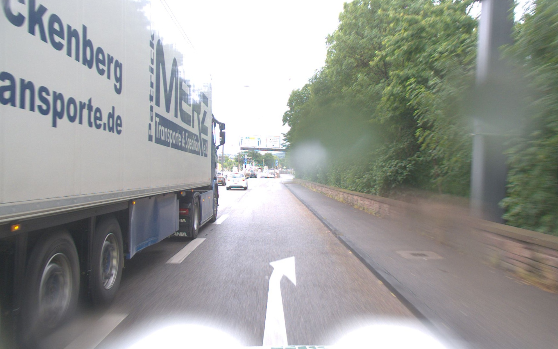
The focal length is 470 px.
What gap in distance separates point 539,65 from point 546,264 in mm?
3273

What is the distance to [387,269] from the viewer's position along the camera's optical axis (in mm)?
7202

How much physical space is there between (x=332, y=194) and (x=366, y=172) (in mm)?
5853

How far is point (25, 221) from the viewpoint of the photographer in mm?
3088

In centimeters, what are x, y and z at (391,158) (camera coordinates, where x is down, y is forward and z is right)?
(-49, 1802, 413)

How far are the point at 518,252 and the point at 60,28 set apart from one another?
666 centimetres

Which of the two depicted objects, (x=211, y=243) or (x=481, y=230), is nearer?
(x=481, y=230)

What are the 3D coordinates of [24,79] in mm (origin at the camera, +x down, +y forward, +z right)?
(-574, 3060, -1688)

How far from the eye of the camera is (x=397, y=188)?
17855 millimetres

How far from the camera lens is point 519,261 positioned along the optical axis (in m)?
6.98

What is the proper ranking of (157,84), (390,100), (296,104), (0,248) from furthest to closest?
(296,104)
(390,100)
(157,84)
(0,248)

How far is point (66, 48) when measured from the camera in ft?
12.1

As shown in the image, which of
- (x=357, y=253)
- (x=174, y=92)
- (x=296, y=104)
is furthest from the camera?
(x=296, y=104)

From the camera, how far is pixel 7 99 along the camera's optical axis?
284cm

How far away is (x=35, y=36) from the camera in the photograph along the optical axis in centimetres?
321

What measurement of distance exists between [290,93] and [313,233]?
170 ft

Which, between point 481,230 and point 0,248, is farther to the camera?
point 481,230

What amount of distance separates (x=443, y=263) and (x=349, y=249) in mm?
2300

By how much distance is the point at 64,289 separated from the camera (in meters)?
3.88

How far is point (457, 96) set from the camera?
1225 cm

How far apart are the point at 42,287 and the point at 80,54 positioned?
6.01 ft

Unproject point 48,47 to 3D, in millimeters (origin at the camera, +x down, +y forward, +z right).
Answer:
(-863, 3419, -1712)

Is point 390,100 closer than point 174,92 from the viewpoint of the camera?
No
